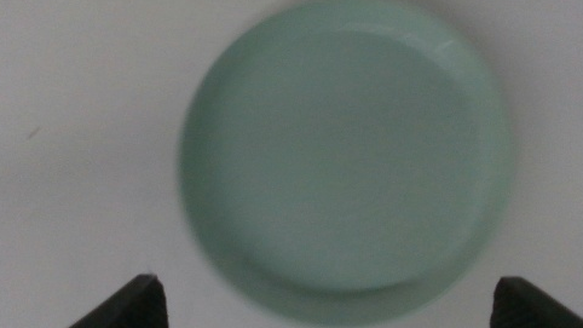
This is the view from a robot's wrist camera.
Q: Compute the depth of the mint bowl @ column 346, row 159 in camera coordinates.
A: 32.2 centimeters
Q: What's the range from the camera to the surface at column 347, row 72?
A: 33.3 centimeters
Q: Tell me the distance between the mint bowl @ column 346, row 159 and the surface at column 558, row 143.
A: 12.0 centimeters
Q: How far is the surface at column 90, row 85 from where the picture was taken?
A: 34.7 centimeters
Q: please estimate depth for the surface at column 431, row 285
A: 29.5 centimeters
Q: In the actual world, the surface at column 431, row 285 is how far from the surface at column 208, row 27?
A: 20.6 centimeters
